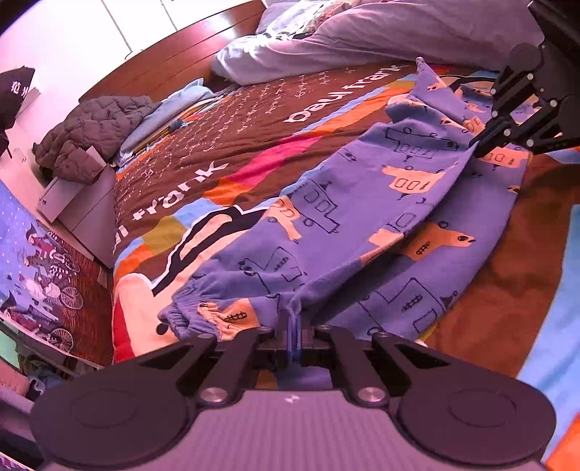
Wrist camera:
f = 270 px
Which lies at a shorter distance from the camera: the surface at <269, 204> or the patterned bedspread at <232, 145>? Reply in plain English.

The closer one is the surface at <269, 204>.

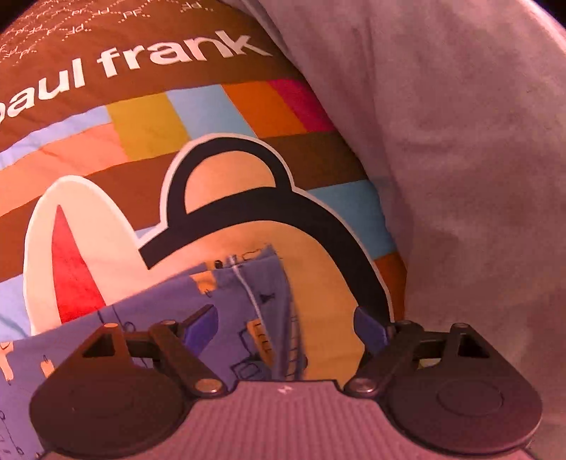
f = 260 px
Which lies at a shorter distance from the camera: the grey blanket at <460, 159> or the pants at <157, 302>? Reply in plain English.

The closer one is the grey blanket.

